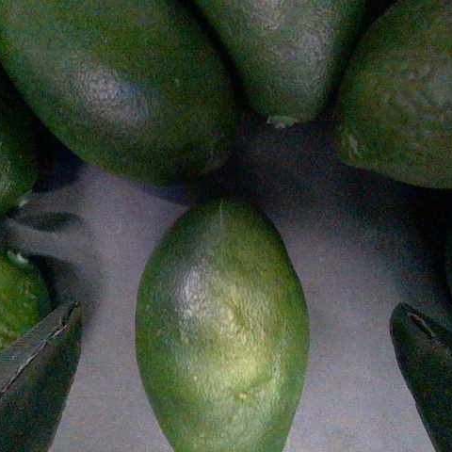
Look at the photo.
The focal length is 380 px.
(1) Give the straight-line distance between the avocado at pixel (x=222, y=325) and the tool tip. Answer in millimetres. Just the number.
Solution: 6
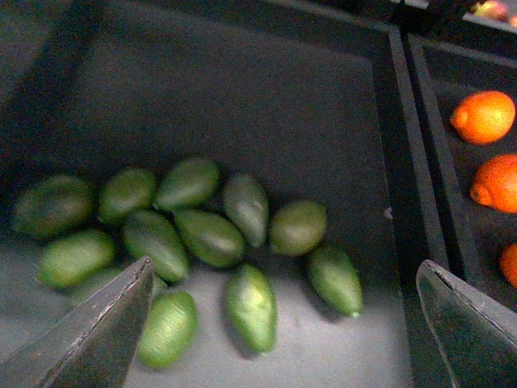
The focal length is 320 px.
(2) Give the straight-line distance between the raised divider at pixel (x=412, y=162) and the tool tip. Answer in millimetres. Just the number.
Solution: 450
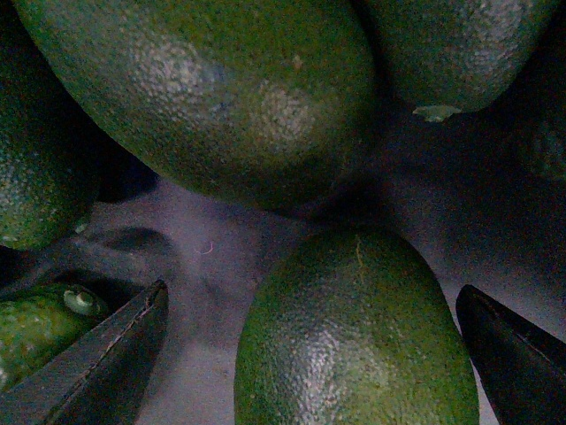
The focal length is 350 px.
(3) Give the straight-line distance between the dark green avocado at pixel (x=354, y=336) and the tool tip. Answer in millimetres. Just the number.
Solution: 34
